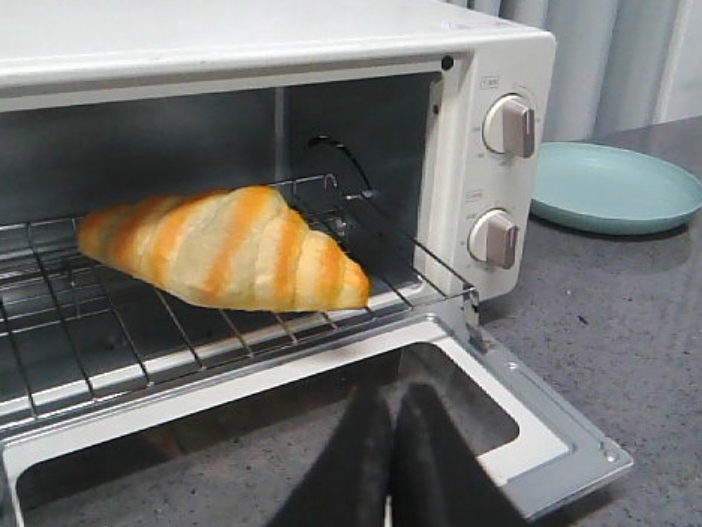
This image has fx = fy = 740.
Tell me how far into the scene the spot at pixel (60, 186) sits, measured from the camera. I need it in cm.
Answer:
50.5
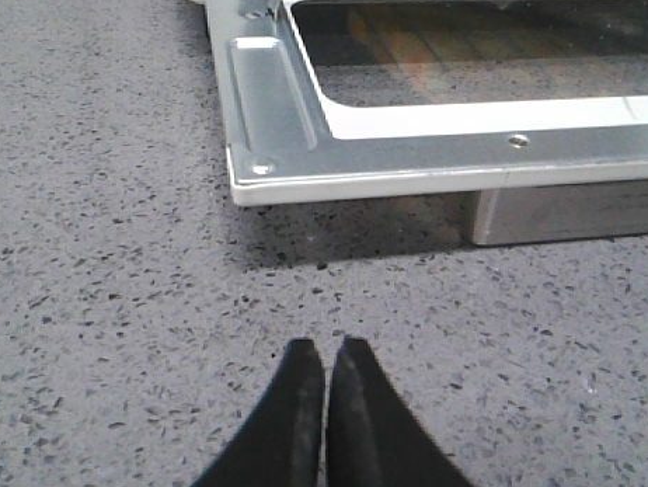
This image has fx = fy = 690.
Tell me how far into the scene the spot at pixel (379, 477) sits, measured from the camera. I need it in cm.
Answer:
7.5
